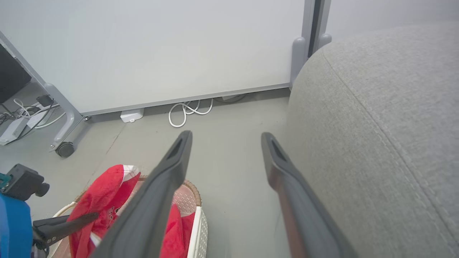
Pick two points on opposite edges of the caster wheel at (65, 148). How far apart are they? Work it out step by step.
Actual size ≈ 6.5 cm
Opposite edges: (59, 155), (72, 143)
Size in the image = √((72 − 59)² + (155 − 143)²) = 18 px
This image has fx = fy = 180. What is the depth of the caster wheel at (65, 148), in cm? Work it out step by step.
Distance from the camera = focal length × actual size / size in the image = 180 × 6.5 / 18 = 65.0 cm
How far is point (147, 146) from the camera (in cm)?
66.3
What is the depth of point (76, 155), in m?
0.694
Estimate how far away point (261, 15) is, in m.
0.502
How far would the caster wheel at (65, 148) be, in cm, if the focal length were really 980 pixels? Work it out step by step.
Distance from the camera = focal length × actual size / size in the image = 980 × 6.5 / 18 = 353.9 cm
